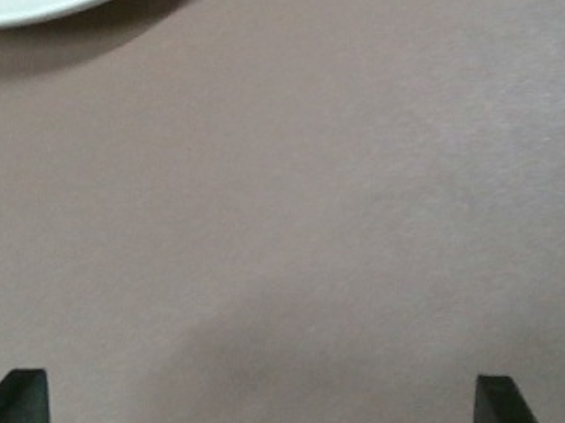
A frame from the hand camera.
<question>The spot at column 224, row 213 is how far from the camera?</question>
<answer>21.8cm</answer>
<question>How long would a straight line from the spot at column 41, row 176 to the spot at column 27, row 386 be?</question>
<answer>8.9cm</answer>
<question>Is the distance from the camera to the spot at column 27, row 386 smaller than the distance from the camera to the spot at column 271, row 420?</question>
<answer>yes</answer>
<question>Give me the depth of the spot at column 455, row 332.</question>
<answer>21.2cm</answer>
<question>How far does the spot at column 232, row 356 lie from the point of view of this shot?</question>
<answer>21.0cm</answer>
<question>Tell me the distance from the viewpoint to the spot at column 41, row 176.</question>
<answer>22.0cm</answer>
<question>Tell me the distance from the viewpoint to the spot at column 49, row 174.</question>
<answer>22.0cm</answer>
